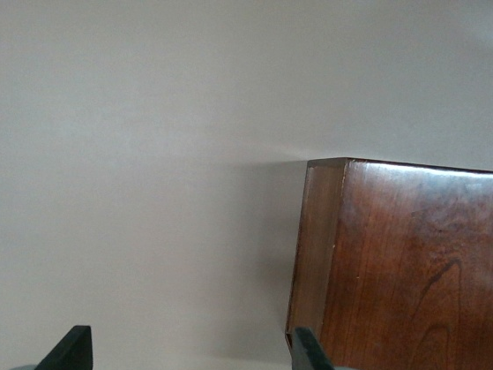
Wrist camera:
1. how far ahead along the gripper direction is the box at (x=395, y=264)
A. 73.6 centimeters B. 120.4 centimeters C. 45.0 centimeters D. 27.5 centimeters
D. 27.5 centimeters
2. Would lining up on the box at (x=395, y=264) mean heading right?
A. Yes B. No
A. Yes
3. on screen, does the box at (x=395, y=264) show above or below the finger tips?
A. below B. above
B. above
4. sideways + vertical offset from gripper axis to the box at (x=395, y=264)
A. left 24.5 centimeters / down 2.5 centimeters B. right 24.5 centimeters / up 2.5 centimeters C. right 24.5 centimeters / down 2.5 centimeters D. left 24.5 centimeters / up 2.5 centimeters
C. right 24.5 centimeters / down 2.5 centimeters
